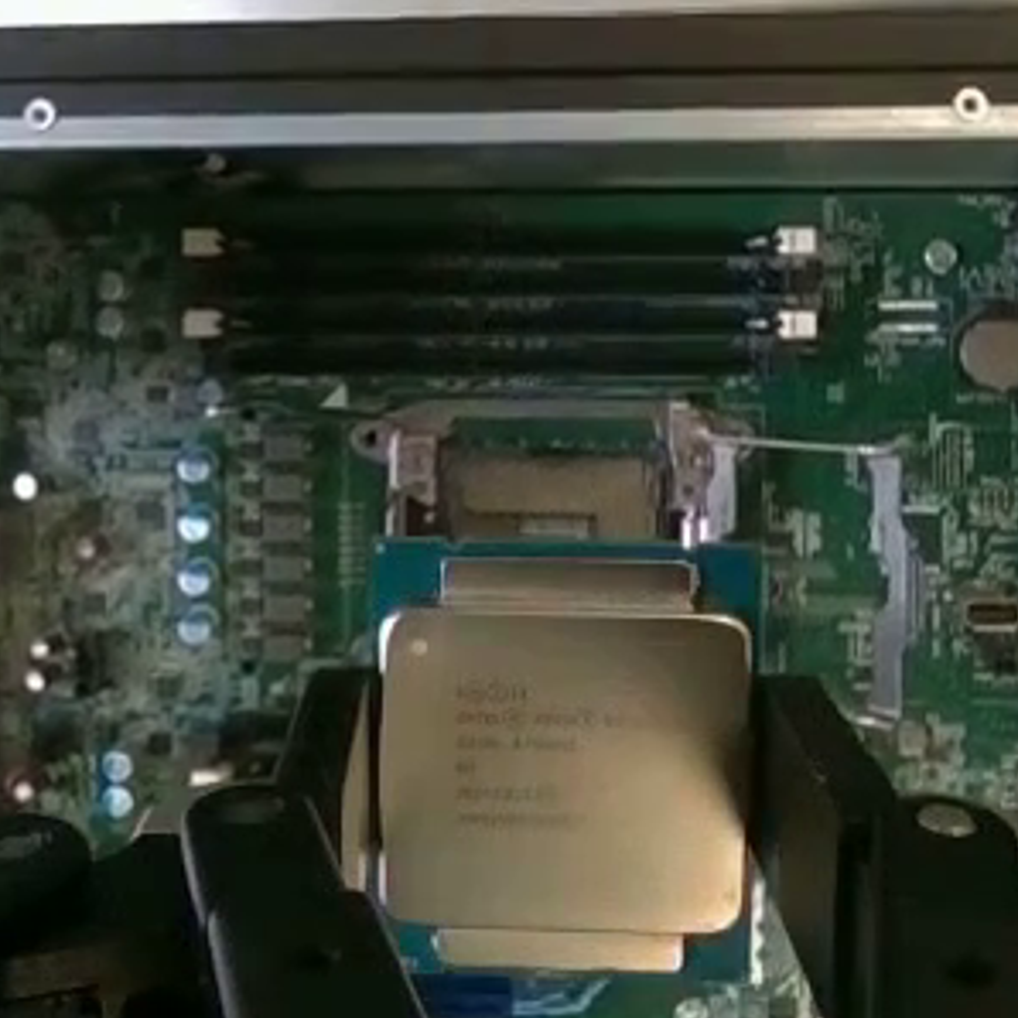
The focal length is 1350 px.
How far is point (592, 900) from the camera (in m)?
0.134
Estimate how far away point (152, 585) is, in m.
0.354
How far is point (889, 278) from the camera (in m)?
0.346
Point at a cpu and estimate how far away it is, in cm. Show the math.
Position in the image: (558, 773)
Endpoints: (554, 972), (570, 548)
Apparent size = sqrt((570 - 554)^2 + (972 - 548)^2) = 424 px
Real size: about 4.3 cm
Distance = focal length * real size / apparent size = 1350 * 4.3 / 424 = 13.7 cm
